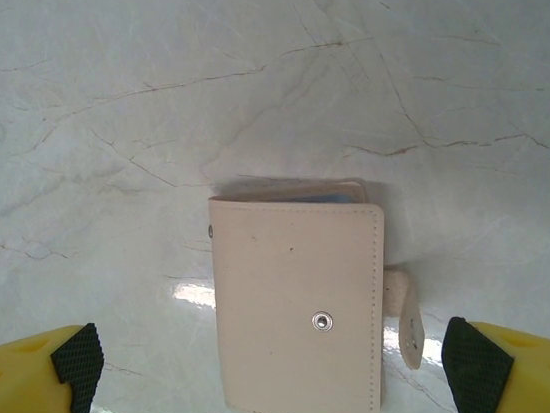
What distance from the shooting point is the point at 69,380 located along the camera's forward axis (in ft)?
0.27

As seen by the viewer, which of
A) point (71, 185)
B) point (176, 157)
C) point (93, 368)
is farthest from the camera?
point (71, 185)

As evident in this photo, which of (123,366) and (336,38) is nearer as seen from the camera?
(336,38)

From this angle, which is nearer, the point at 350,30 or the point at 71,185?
the point at 350,30

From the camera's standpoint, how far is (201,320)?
209mm

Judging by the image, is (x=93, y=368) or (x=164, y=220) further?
(x=164, y=220)

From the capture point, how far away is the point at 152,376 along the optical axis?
0.22 m

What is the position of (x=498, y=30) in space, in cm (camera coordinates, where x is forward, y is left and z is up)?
(15.1, -8.6, 6.8)

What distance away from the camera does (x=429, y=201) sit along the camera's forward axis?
0.547 ft

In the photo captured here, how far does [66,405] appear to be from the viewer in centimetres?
8.0

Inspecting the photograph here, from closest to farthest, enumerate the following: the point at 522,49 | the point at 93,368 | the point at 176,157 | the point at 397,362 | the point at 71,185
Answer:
the point at 93,368, the point at 522,49, the point at 397,362, the point at 176,157, the point at 71,185

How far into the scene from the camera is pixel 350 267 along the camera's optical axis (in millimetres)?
166

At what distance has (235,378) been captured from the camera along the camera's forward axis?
0.19 metres

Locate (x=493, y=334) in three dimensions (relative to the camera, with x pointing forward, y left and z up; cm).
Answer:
(8.2, -4.5, -2.6)

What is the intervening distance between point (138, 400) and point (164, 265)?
0.09m

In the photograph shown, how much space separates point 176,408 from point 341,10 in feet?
0.73

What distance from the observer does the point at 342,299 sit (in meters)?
0.17

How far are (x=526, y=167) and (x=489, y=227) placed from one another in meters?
0.03

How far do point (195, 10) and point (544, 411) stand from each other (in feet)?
0.64

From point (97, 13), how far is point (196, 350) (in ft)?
0.62

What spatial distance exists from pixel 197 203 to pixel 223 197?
15 mm

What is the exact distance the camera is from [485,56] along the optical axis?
0.15m

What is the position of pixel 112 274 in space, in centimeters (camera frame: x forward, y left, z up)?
(22.3, 9.3, -3.9)
